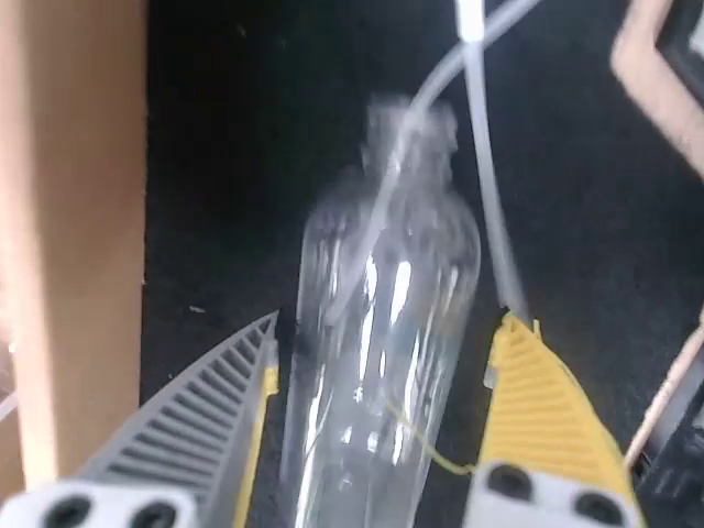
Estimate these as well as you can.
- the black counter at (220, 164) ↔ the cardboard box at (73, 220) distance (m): 0.050
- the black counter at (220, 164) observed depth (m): 0.146
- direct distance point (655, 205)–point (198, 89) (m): 0.133
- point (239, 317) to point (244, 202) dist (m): 0.038
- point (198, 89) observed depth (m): 0.140
